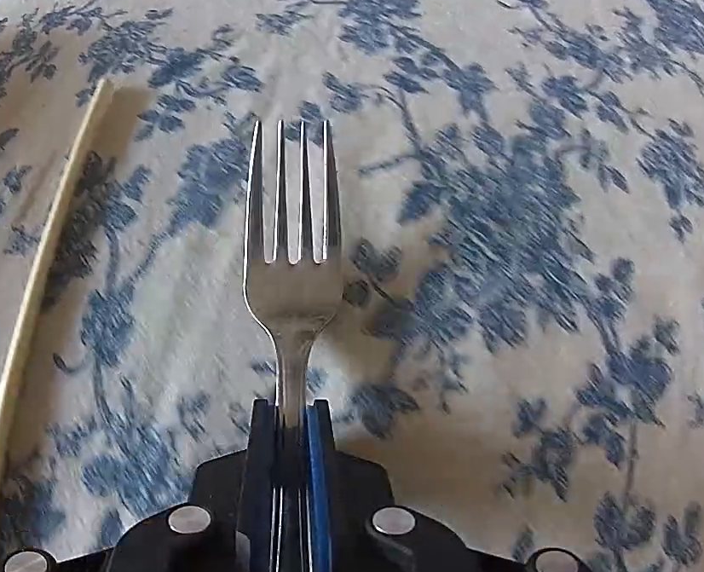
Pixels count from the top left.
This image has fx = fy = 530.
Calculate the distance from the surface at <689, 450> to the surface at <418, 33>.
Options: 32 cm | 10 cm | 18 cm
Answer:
18 cm
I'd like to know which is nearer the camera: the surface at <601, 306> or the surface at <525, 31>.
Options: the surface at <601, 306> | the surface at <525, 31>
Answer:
the surface at <601, 306>
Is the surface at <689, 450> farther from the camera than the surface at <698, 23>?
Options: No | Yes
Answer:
No
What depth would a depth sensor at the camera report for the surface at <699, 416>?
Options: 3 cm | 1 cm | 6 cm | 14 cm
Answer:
14 cm
